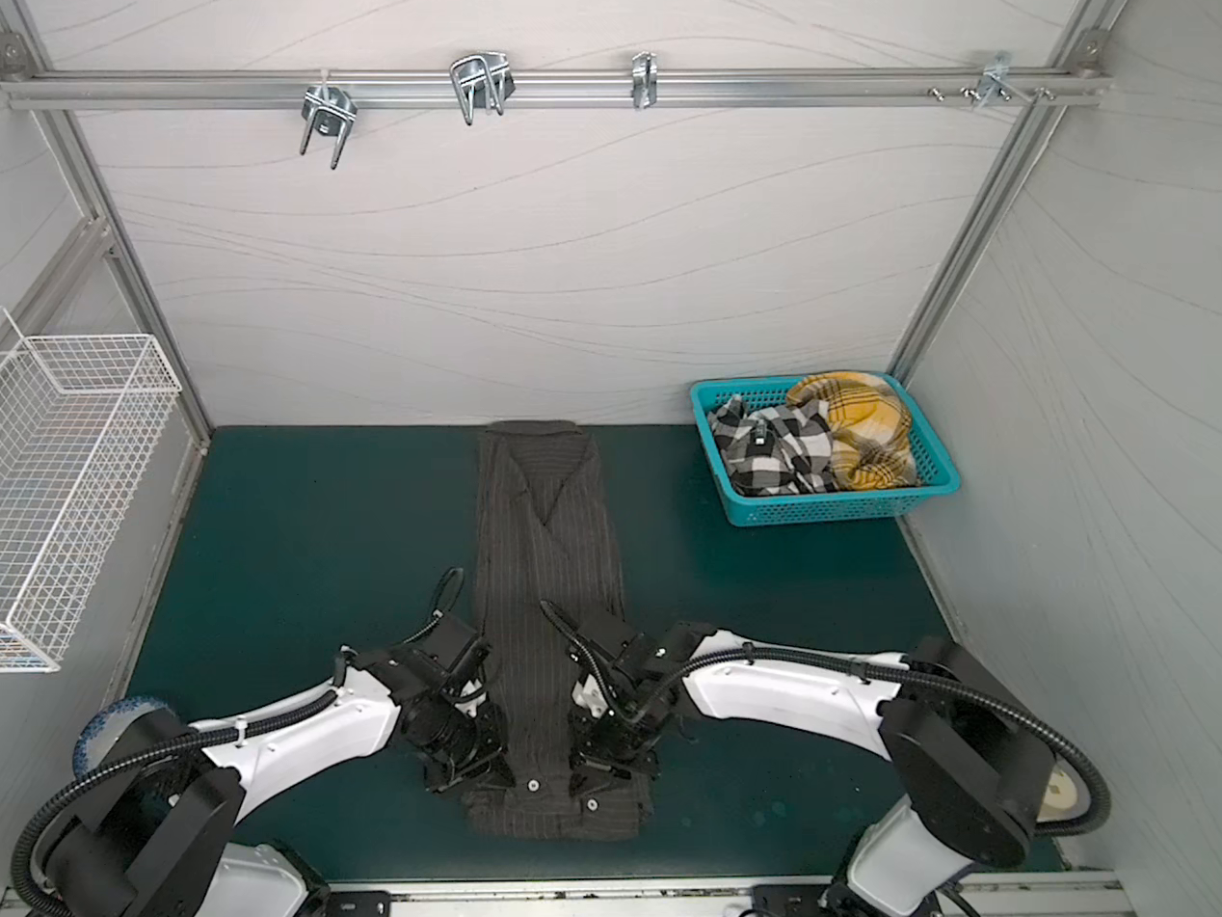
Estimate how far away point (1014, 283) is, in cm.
94.2
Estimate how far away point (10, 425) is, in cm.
75.6
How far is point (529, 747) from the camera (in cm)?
87.6
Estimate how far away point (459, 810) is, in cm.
81.6
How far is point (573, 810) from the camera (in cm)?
80.0
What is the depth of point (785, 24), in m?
0.80
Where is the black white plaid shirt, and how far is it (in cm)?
(767, 451), 108.2 cm
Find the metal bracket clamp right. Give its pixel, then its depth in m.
(996, 79), 0.786 m
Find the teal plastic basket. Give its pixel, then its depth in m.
(937, 475), 1.067 m
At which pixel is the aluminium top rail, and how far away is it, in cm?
(917, 86), 82.0 cm
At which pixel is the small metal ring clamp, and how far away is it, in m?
(646, 90), 0.803 m
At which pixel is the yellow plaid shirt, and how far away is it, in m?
(872, 443), 1.082 m
